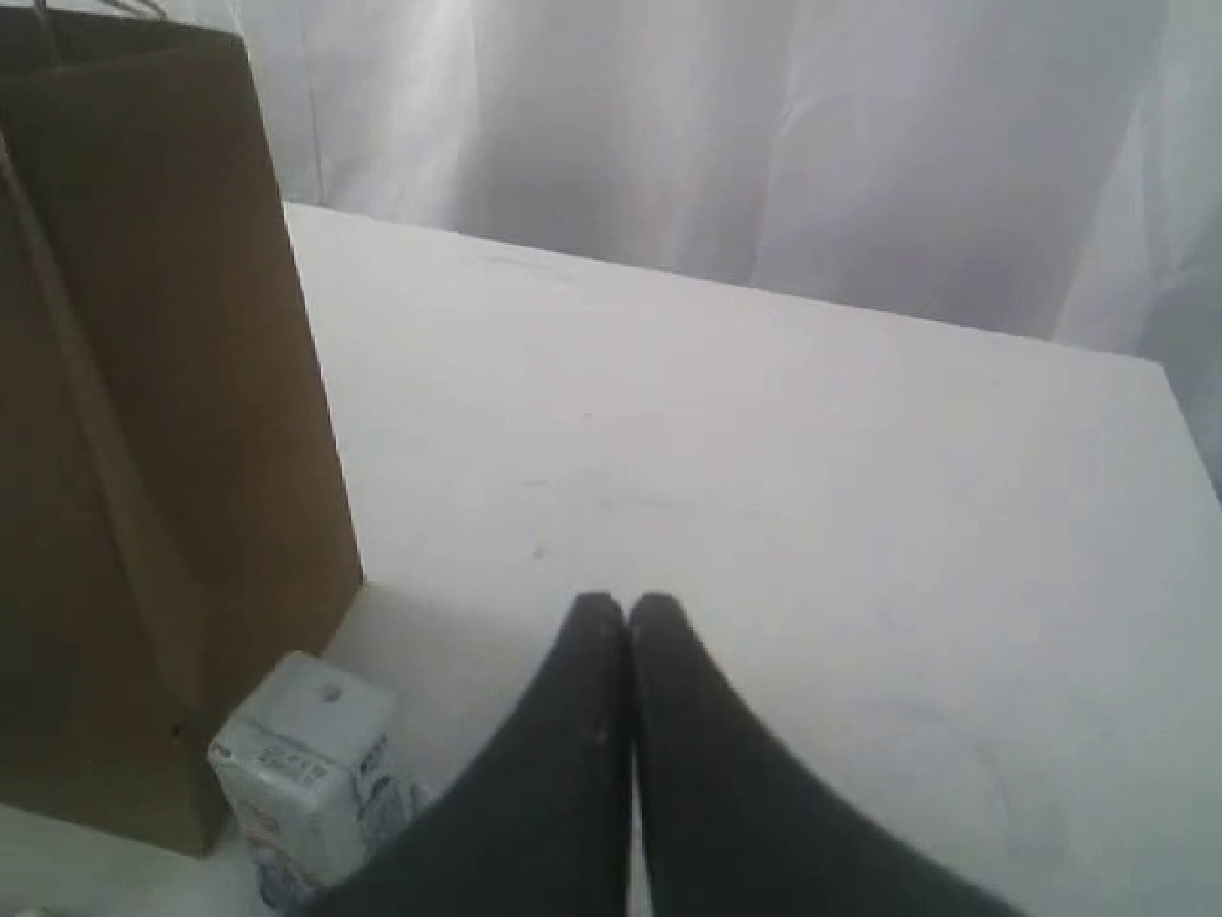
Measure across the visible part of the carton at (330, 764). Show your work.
True size ≈ 5.2 cm
Edges: (230, 804), (390, 741)
Size in pixels = √((390 - 230)² + (804 - 741)²) = 172 px
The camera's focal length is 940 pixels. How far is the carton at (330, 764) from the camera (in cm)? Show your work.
Depth = focal length · true size / size in pixels = 940 · 5.2 / 172 = 28.4 cm
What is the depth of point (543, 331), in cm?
65.8
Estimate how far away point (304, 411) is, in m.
0.36
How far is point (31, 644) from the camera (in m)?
0.29
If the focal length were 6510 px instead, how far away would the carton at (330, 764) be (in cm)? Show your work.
Depth = focal length · true size / size in pixels = 6510 · 5.2 / 172 = 196.8 cm
